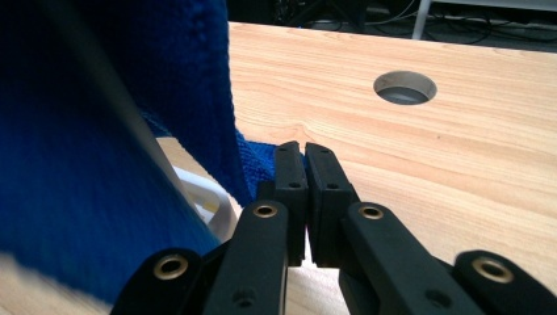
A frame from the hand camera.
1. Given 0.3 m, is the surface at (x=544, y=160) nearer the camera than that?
Yep
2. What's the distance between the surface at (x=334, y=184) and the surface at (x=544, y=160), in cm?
18.0 cm
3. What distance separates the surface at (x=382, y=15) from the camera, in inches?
66.5 in, roughly.
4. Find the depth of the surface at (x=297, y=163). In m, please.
I'd estimate 0.094 m.
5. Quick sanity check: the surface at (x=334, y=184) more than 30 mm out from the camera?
Yep
